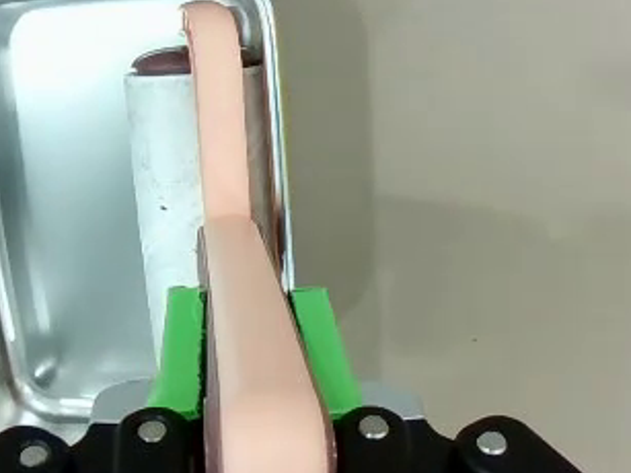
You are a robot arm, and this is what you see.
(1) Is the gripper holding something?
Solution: Yes, it is holding a pinkish object between its jaws.
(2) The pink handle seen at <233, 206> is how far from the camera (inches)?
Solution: 6.7 inches
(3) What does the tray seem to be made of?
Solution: Shiny metal
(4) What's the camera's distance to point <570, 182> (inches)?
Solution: 10.1 inches
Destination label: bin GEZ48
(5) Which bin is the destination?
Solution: Bin GEZ48
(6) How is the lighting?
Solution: Bright, with soft shadows
